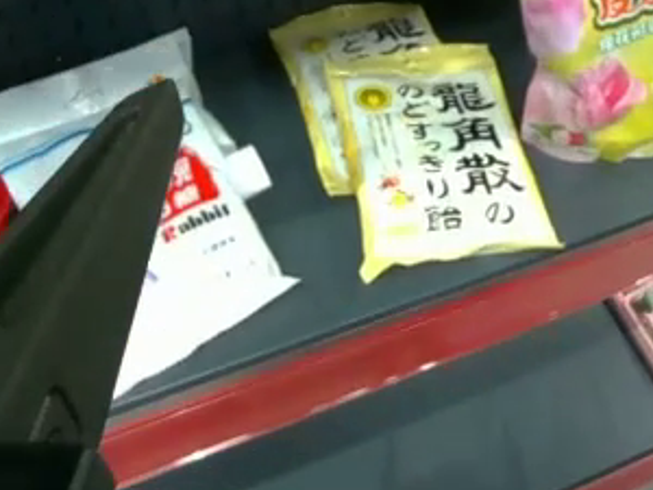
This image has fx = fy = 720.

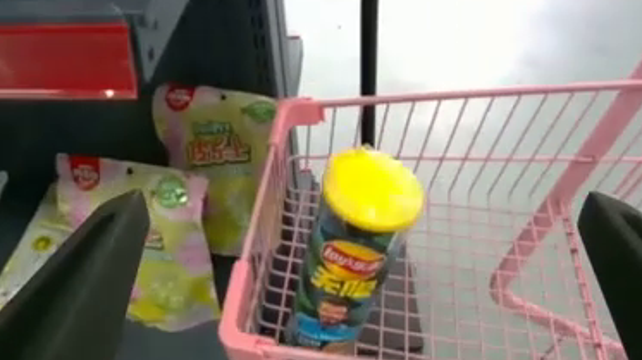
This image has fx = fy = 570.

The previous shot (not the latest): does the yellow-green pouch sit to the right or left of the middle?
right

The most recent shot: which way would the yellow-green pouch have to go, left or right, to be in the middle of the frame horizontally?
right

